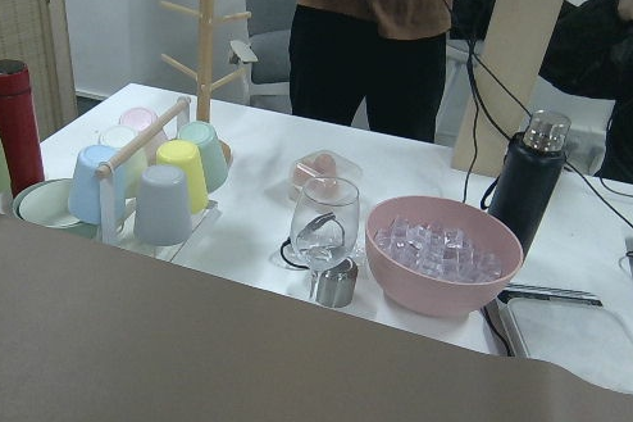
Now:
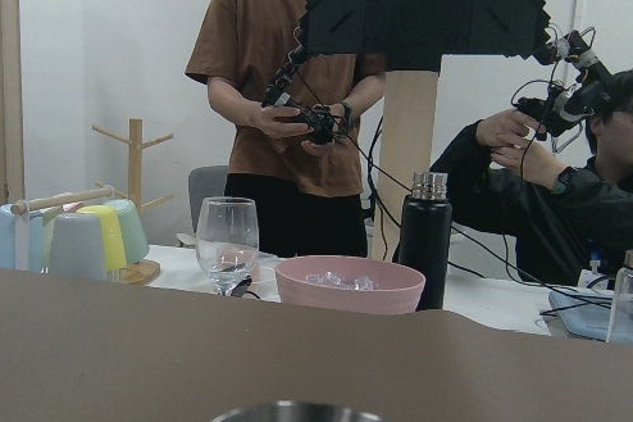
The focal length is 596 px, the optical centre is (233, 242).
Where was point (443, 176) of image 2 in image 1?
[564, 127]
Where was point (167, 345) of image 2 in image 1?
[281, 420]
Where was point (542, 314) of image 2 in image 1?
[627, 253]
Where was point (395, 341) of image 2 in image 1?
[498, 413]
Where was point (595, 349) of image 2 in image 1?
out of view
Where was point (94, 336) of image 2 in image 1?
[210, 401]
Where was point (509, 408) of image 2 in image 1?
out of view
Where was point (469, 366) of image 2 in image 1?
out of view
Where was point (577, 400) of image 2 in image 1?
out of view
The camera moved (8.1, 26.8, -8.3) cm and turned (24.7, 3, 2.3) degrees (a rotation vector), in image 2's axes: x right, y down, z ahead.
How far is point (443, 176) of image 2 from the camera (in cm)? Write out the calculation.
Same point in image 1: (564, 127)
Lens distortion: small
Corrected for the turn = (564, 127) rotated by (-24.7, -3, -2.3) degrees = (526, 375)
Parallax in y = 375 - 176 = 199 px
Pixels from centre = 375 - 242 = 133 px
Depth = (focal length * move down - pixels from centre * move ahead) / parallax = (596 * 26.8 - 133 * (-8.3)) / 199 = (15972.8 - (-1103.9)) / 199 = 17076.7 / 199 = 85.8 cm
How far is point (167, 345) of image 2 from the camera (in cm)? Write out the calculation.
Same point in image 1: (281, 420)
Lens distortion: small
Corrected for the turn = (281, 420) rotated by (-24.7, -3, -2.3) degrees = (273, 762)
Parallax in y = 762 - 345 = 417 px
Pixels from centre = 762 - 242 = 520 px
Depth = (focal length * move down - pixels from centre * move ahead) / parallax = (596 * 26.8 - 520 * (-8.3)) / 417 = (15972.8 - (-4316)) / 417 = 20288.8 / 417 = 48.7 cm
